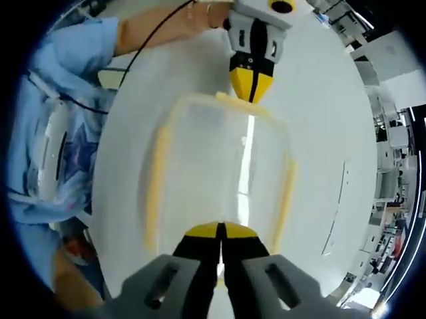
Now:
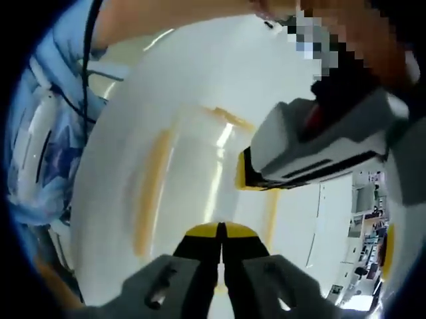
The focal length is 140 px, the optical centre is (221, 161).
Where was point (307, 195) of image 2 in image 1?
[330, 178]
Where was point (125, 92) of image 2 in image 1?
[131, 84]
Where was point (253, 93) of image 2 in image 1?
hidden
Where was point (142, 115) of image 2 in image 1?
[149, 103]
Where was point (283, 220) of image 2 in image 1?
[302, 204]
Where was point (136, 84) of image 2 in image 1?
[141, 73]
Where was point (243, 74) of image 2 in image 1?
hidden
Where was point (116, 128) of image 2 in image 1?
[126, 120]
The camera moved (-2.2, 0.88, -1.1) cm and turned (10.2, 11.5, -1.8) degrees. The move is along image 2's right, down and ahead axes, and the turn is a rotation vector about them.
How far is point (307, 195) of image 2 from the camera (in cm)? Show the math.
Same point in image 1: (330, 178)
Lens distortion: too large to triangulate
Estimated depth ≈ 32.0 cm
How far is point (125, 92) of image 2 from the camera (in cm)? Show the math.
Same point in image 1: (131, 84)
Lens distortion: too large to triangulate
Estimated depth ≈ 17.1 cm
